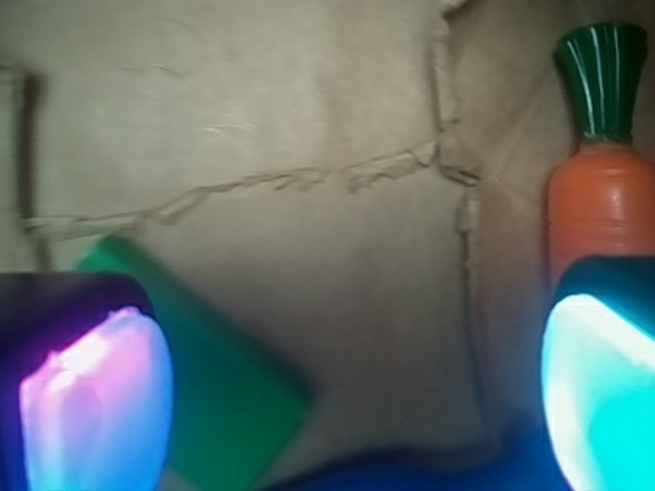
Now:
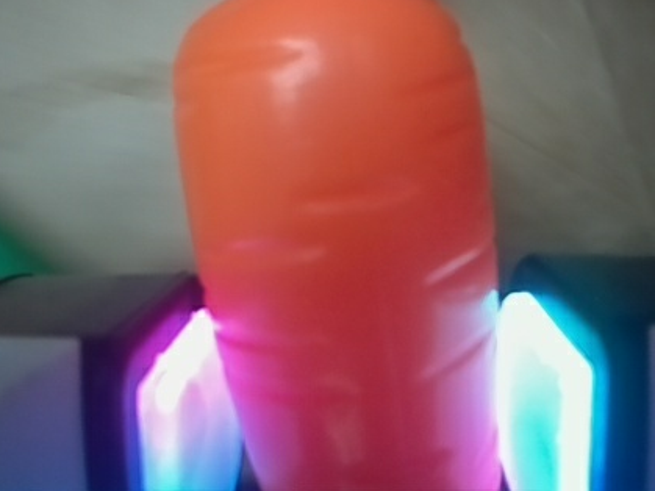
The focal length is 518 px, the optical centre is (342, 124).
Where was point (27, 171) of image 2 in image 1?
[197, 237]
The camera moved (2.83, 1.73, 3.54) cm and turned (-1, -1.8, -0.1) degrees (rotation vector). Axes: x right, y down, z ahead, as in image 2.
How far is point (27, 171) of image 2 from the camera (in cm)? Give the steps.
In image 1: (197, 237)
Lens distortion: too large to triangulate
Depth by eye: about 9.8 cm
